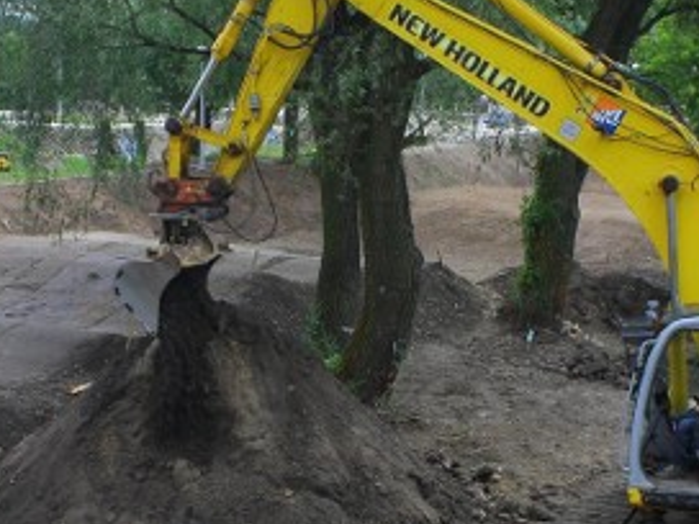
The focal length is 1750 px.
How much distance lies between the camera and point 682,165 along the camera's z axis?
41.8 ft

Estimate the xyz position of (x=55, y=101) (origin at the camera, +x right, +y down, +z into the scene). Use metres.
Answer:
(-2.91, -1.58, 17.35)

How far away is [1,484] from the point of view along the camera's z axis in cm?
1401

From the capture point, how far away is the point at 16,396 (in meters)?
17.7

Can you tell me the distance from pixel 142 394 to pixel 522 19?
4.15m

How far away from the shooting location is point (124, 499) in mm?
13127

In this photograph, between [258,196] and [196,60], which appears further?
[258,196]

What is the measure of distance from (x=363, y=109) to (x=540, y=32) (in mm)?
3705

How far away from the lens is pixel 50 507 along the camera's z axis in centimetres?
1334

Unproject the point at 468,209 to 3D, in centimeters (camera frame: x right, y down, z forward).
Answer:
(251, -110, 3689)

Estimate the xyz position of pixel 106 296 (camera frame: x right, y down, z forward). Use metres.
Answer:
(-3.12, 0.45, 22.42)

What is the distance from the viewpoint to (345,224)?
1975 cm

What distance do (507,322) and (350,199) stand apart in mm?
5199

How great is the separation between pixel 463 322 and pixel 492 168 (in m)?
19.6

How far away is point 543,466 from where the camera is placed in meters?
17.2

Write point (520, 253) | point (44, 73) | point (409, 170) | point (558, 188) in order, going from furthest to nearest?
point (409, 170) → point (520, 253) → point (558, 188) → point (44, 73)

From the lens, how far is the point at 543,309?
2384 centimetres

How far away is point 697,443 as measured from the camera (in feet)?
40.0

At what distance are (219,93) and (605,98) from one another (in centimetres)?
517

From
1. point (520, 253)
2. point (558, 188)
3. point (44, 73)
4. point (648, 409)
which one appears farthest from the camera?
point (520, 253)

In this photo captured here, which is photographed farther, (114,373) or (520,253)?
(520,253)

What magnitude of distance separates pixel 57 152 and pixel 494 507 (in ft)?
21.0
